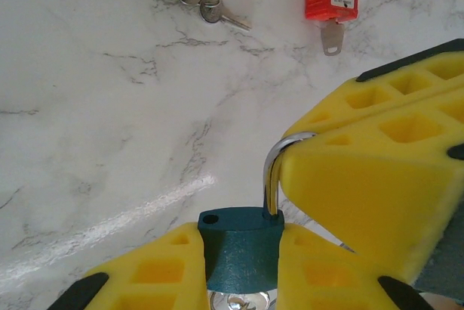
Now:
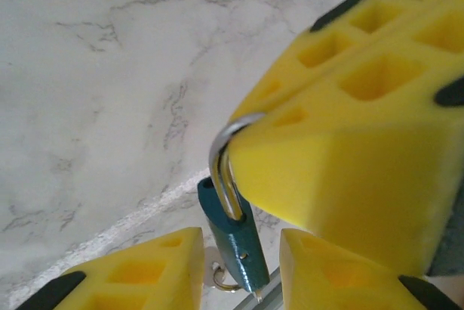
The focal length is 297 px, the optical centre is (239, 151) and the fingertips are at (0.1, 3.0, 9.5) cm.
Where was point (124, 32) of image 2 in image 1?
[163, 69]
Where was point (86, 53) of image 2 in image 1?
[125, 84]
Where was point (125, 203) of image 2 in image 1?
[134, 232]
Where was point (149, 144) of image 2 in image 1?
[167, 176]
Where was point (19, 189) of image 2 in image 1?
[37, 208]
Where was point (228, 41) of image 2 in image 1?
[254, 88]
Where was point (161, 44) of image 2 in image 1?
[195, 83]
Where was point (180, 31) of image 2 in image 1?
[214, 73]
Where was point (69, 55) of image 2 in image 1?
[110, 84]
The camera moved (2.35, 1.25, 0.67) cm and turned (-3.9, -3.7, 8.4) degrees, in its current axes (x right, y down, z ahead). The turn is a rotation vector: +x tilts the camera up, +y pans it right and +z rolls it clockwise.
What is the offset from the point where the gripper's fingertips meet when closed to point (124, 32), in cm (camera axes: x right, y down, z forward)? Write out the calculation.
In image 1: (163, 69)
Lens distortion: small
With the camera's turn undone = (163, 69) rotated by (3.9, 3.7, -8.4) degrees = (169, 59)
Shift in x = 169 - 124 = 45 px
Pixels from centre = 169 - 239 = -70 px
Depth = (focal length * move right - pixels from centre * move ahead) / shift = (297 * 2.35 - (-70) * 0.67) / 45 = (697.95 - (-46.9)) / 45 = 744.85 / 45 = 16.6 cm
Right of the camera = (x - centre x) * depth / focal length = (124 - 239) * 16.6 / 297 = -6.4 cm
Down from the camera = (y - centre y) * depth / focal length = (32 - 151) * 16.6 / 297 = -6.7 cm
From the fingertips = (right, down, depth) - fingertips = (-6.4, -6.7, 16.6) - (0.1, 3.0, 9.5) = (-6.5, -9.7, 7.1) cm
Would closing now pinch that exact spot? no
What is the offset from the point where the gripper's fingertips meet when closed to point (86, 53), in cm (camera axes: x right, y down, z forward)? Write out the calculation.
In image 1: (125, 84)
Lens distortion: small
With the camera's turn undone = (125, 84) rotated by (3.9, 3.7, -8.4) degrees = (135, 80)
Shift in x = 135 - 86 = 49 px
Pixels from centre = 135 - 239 = -104 px
Depth = (focal length * move right - pixels from centre * move ahead) / shift = (297 * 2.35 - (-104) * 0.67) / 49 = (697.95 - (-69.68)) / 49 = 767.63 / 49 = 15.7 cm
Right of the camera ~ -8.2 cm
Down from the camera ~ -5.3 cm
From the fingertips = (right, down, depth) - fingertips = (-8.2, -5.3, 15.7) - (0.1, 3.0, 9.5) = (-8.3, -8.3, 6.2) cm
Would closing now pinch that exact spot? no
